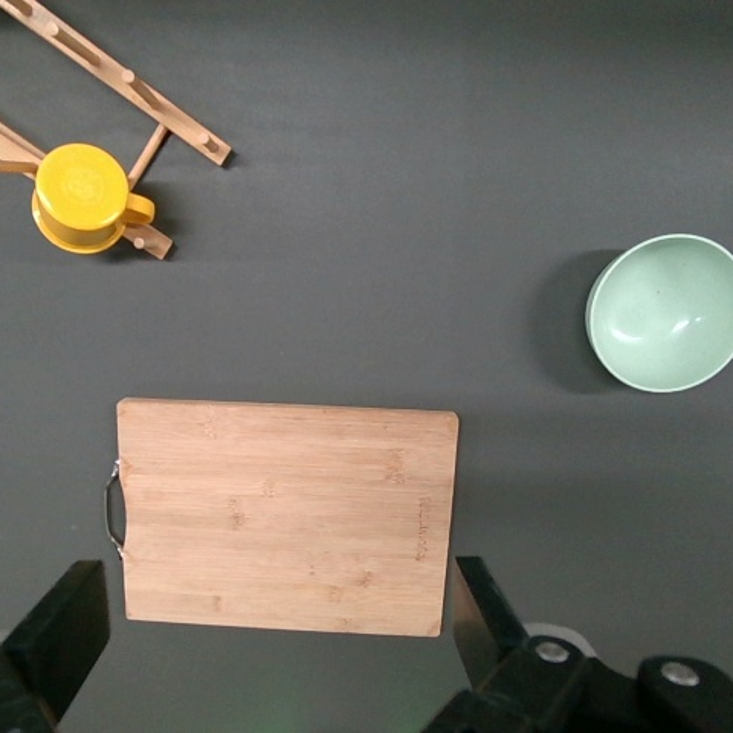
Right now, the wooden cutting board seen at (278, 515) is 43.8 cm from the gripper tips.
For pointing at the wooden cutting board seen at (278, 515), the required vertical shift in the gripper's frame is down.
